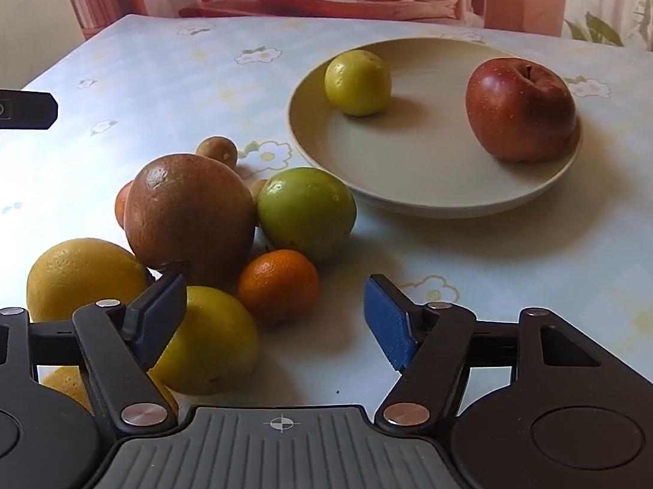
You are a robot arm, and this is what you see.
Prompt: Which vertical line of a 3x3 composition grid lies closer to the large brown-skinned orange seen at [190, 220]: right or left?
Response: left

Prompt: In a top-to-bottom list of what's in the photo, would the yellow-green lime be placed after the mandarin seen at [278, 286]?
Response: no

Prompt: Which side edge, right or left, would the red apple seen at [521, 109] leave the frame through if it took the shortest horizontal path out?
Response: right

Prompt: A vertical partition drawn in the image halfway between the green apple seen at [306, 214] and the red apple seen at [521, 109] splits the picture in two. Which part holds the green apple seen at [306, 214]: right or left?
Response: left

